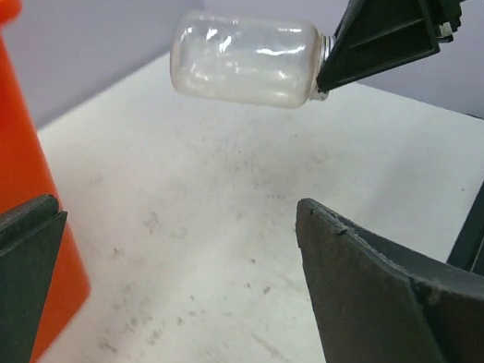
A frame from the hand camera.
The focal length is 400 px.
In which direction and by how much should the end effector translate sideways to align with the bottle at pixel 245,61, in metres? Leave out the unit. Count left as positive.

-0.045

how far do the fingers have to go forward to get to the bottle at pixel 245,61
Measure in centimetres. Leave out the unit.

17.1

